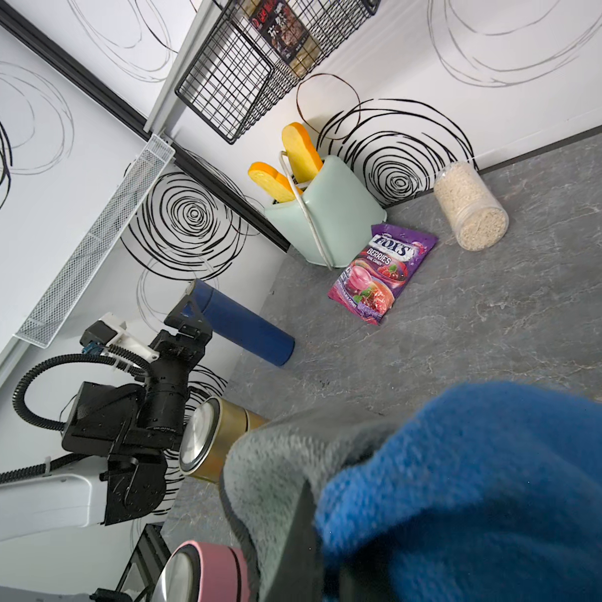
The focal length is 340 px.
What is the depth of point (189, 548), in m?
0.230
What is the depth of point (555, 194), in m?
0.419
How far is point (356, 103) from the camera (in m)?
0.558
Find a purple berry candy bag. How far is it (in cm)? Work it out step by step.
Position in the image: (370, 283)
Endpoints: (352, 312), (407, 229)
Apparent size = sqrt((407 - 352)^2 + (312 - 229)^2) = 100 px
True size ≈ 16.2 cm
Distance from the camera = focal length * true size / apparent size = 340 * 16.2 / 100 = 55.1 cm
